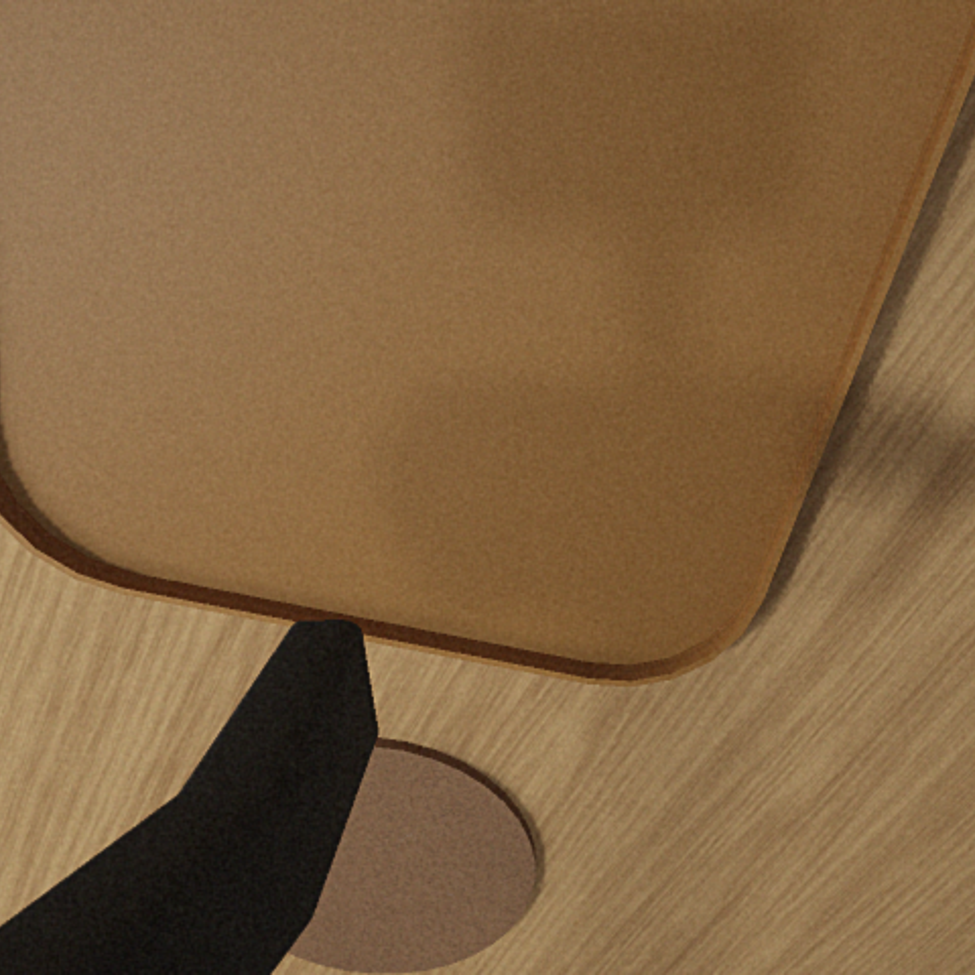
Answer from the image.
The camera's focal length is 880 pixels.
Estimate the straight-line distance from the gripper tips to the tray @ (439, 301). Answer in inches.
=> approx. 4.7in
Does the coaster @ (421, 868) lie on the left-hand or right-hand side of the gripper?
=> left
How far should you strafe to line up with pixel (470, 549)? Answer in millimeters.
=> 49mm left
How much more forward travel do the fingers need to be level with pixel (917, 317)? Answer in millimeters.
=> approx. 110mm
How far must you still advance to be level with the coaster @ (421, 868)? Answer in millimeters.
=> approx. 104mm
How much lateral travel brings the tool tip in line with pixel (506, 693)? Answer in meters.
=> 0.043m left
